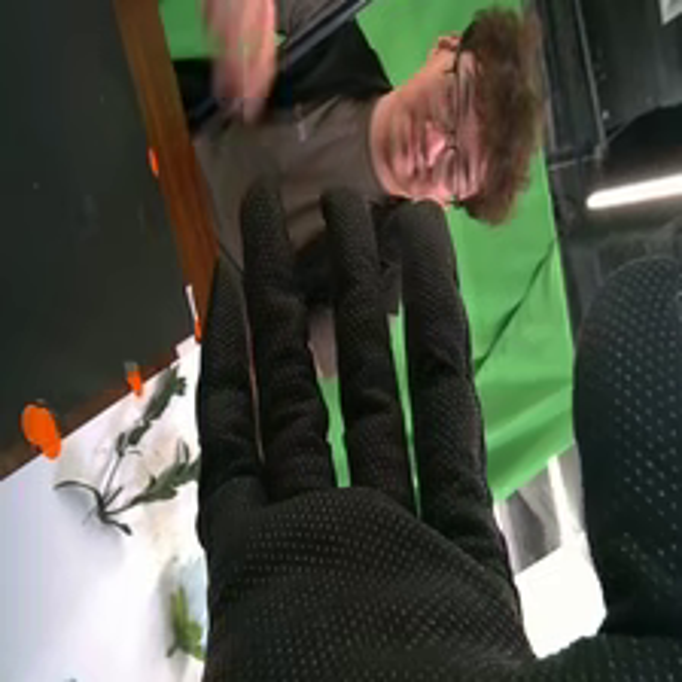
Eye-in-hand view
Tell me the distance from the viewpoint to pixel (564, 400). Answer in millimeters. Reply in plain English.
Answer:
Close to 1500 mm.
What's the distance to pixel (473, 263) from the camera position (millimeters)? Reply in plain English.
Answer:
Maybe 1438 mm.
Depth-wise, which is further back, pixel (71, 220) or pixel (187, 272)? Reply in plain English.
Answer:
Pixel (187, 272) is the farther one.
